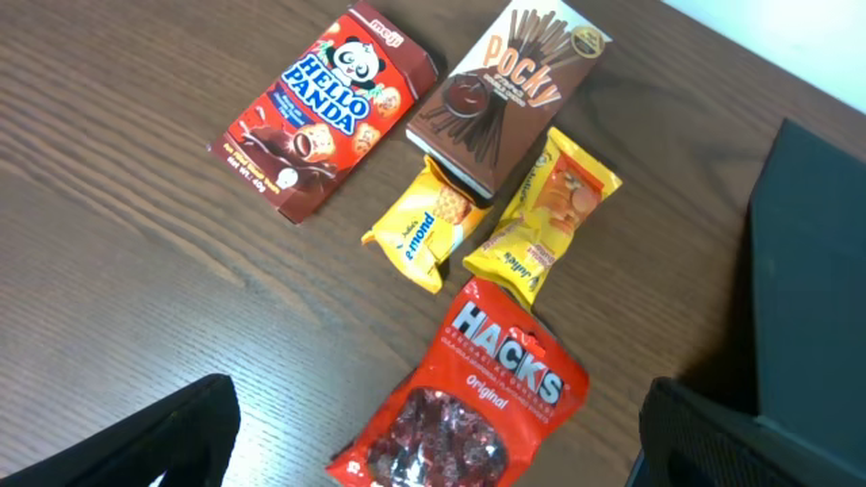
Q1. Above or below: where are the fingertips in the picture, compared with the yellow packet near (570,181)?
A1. Below.

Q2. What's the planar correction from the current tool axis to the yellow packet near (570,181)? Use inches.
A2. 3.6 inches right, 0.9 inches down.

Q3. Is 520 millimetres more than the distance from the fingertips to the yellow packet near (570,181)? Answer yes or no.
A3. yes

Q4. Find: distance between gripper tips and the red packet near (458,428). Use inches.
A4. About 8.0 inches.

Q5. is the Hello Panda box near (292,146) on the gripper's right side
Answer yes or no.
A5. no

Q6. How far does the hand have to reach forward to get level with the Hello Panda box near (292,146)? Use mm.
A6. 200 millimetres.

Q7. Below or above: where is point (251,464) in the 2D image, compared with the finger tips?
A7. Below.

